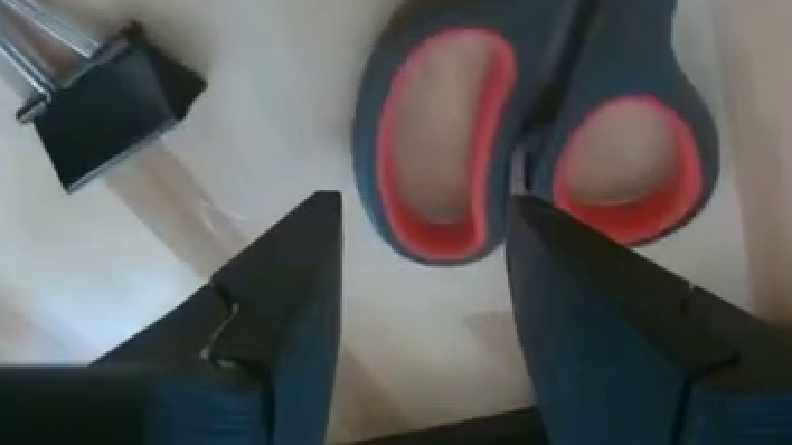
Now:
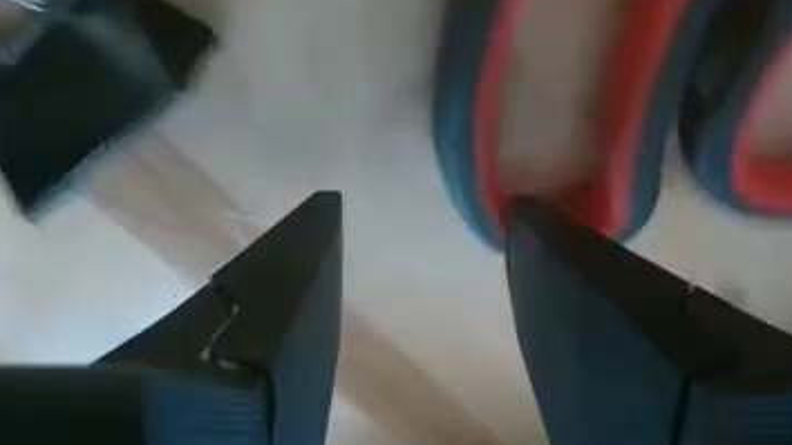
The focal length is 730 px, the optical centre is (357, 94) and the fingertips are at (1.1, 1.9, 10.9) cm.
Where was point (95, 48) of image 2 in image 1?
[122, 84]
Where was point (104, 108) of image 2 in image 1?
[123, 123]
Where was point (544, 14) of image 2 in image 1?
[421, 100]
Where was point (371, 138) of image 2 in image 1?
[304, 154]
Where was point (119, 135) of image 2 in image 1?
[134, 144]
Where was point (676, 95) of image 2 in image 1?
[507, 162]
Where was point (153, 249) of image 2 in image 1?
[146, 222]
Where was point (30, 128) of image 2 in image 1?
[73, 131]
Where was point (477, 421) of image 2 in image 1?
[385, 394]
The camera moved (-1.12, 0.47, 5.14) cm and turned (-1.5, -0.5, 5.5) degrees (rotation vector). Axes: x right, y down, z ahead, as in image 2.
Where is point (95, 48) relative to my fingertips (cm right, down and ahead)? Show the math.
In image 1: (122, 84)
Lens distortion: small
Without the rotation = (122, 84) rotated by (1.5, 0.5, -5.5) degrees = (128, 87)
Parallax in y = 87 - 48 = 39 px
Pixels from centre = 87 - 94 = -7 px
Depth = (focal length * move down - pixels from centre * move ahead) / parallax = (730 * 0.47 - (-7) * 5.14) / 39 = (343.1 - (-35.98)) / 39 = 379.08 / 39 = 9.7 cm
Right of the camera = (x - centre x) * depth / focal length = (95 - 357) * 9.7 / 730 = -3.5 cm
Down from the camera = (y - centre y) * depth / focal length = (48 - 94) * 9.7 / 730 = -0.6 cm
Offset = (right, down, depth) - fingertips = (-3.5, -0.6, 9.7) - (1.1, 1.9, 10.9) = (-4.6, -2.5, -1.2) cm
Would the fingertips close on that exact spot? no
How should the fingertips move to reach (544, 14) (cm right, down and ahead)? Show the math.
In image 1: (421, 100)
Lens distortion: small
Without the rotation = (421, 100) rotated by (1.5, 0.5, -5.5) degrees = (427, 74)
Parallax in x = 427 - 544 = -117 px
Pixels from centre = 427 - 357 = 70 px
Depth = (focal length * move right - pixels from centre * move ahead) / parallax = (730 * (-1.12) - 70 * 5.14) / (-117) = (-817.6 - 359.8) / (-117) = -1177.4 / (-117) = 10.1 cm
Right of the camera = (x - centre x) * depth / focal length = (544 - 357) * 10.1 / 730 = 2.6 cm
Down from the camera = (y - centre y) * depth / focal length = (14 - 94) * 10.1 / 730 = -1.1 cm
Offset = (right, down, depth) - fingertips = (2.6, -1.1, 10.1) - (1.1, 1.9, 10.9) = (1.5, -3.0, -0.8) cm
Would the fingertips close on that exact spot? no
